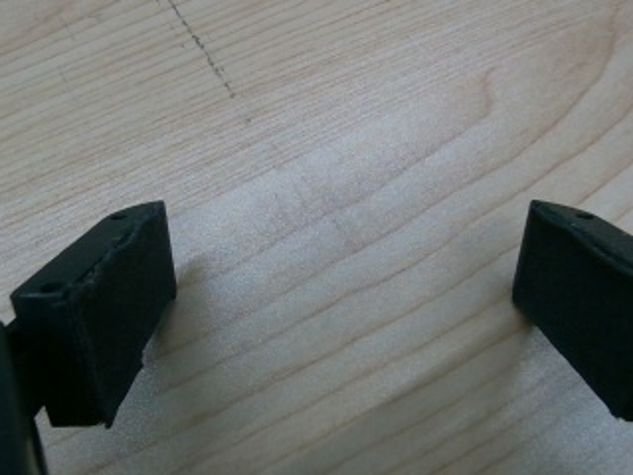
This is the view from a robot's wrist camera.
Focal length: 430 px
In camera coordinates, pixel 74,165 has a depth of 116 mm.
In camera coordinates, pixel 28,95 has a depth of 125 mm.
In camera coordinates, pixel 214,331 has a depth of 97 mm.
